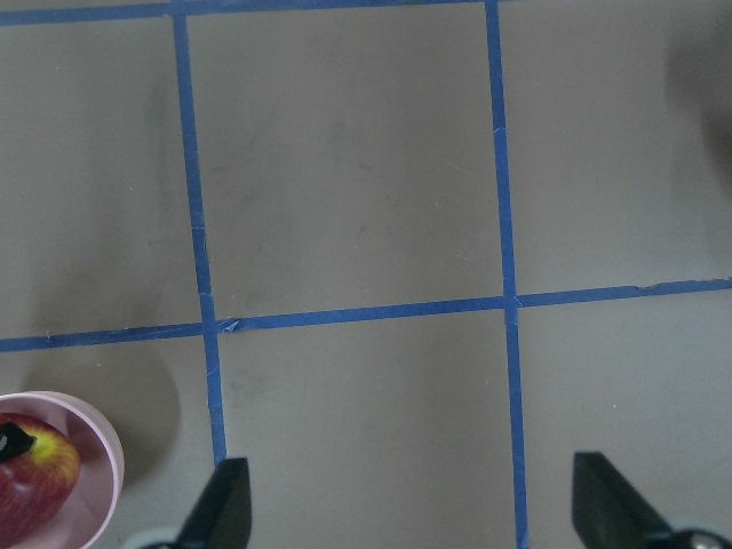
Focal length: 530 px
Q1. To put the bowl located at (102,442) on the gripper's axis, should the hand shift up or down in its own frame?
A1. down

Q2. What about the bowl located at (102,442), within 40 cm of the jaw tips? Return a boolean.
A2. true

